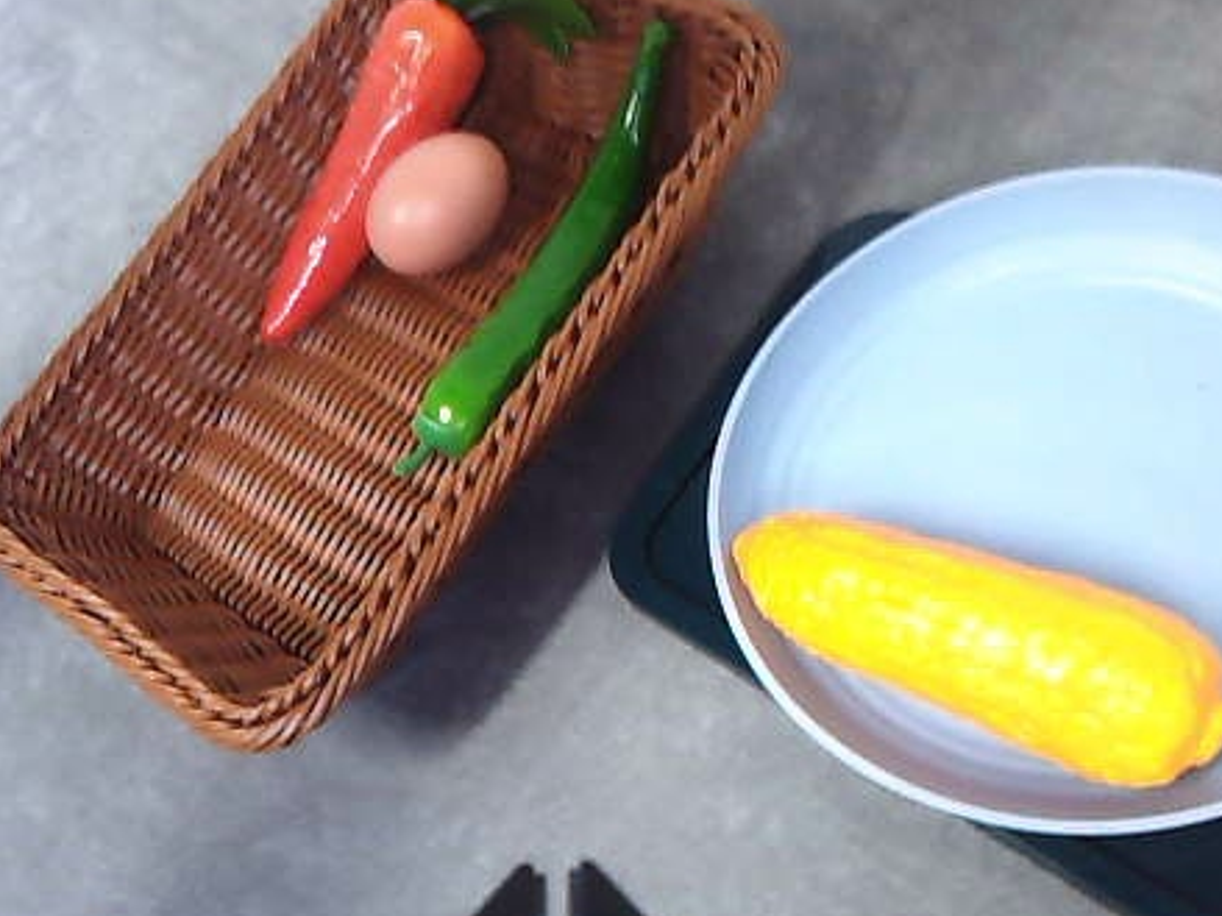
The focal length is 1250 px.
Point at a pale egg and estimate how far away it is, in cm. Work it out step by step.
Location: (438, 196)
Edge pixels: (379, 260), (494, 146)
Apparent span = √((494 − 379)² + (260 − 146)²) = 162 px
Actual span ≈ 5.9 cm
Distance = focal length × actual span / apparent span = 1250 × 5.9 / 162 = 45.5 cm
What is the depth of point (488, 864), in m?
0.397
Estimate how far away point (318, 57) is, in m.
0.486
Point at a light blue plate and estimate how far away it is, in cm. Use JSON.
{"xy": [1137, 380], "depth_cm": 37.2}
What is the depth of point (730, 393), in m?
0.427
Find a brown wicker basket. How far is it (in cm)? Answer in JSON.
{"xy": [185, 488], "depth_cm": 49.5}
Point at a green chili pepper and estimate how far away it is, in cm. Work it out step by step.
Location: (482, 371)
Edge pixels: (439, 452), (656, 95)
Apparent span = √((656 − 439)² + (452 − 95)²) = 418 px
Actual span ≈ 14.5 cm
Distance = focal length × actual span / apparent span = 1250 × 14.5 / 418 = 43.4 cm
